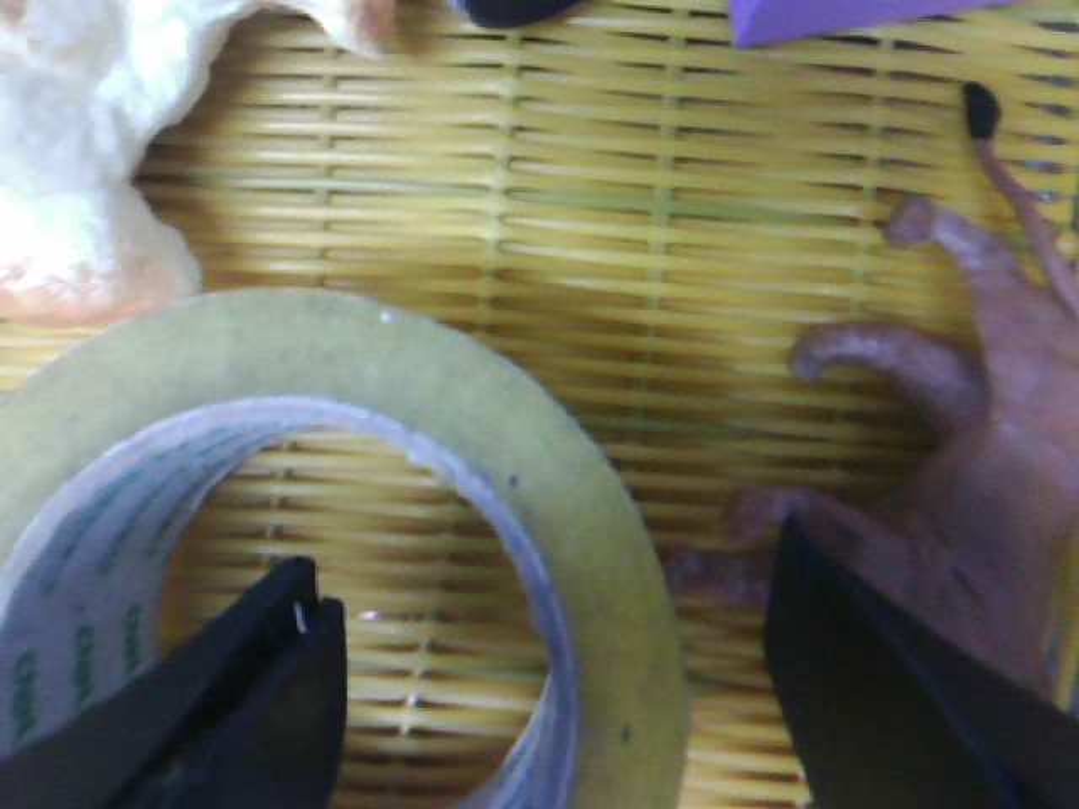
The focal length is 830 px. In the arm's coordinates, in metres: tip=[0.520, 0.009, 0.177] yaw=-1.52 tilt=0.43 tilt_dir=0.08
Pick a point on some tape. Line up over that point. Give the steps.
Tape: pixel (118, 439)
Going straight down, the gripper lands at: (555, 612)
Offset right in the image ≈ -0.060 m
Offset up in the image ≈ 0.026 m
Image right, in the arm's axes = (cos(yaw), sin(yaw)) = (cos(-1.52), sin(-1.52)) = (0.051, -0.999)
Image up, in the arm's axes = (-sin(yaw), cos(yaw)) = (0.999, 0.051)
Move = offset right × image right + offset up × image up = -0.060 × (0.051, -0.999) + 0.026 × (0.999, 0.051) = (0.023, 0.061) m
Target = tip + move = (0.520, 0.009) + (0.023, 0.061) = (0.543, 0.070) m
Length of the move = √(0.023² + 0.061²) = 0.065 m
Lined up already (within 0.02 m)? 0.065 ≥ 0.02, so no
